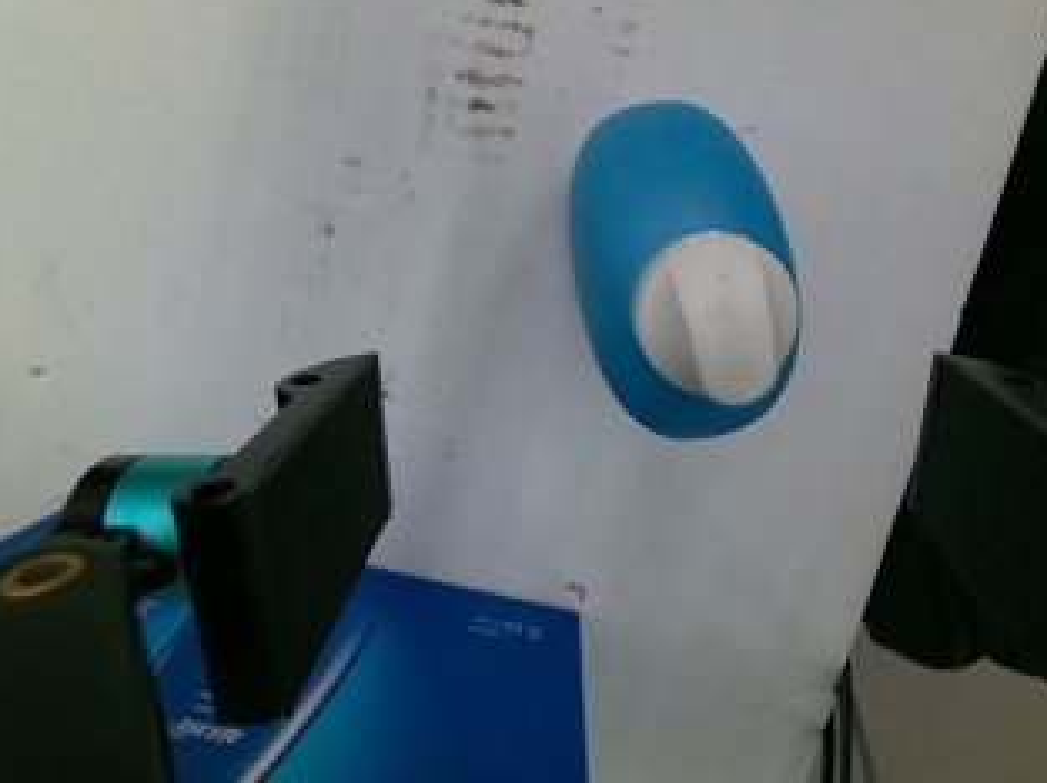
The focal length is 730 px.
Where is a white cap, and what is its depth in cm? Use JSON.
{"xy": [714, 299], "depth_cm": 13.9}
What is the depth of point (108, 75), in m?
0.306
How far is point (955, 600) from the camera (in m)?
0.409
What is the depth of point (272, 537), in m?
0.072
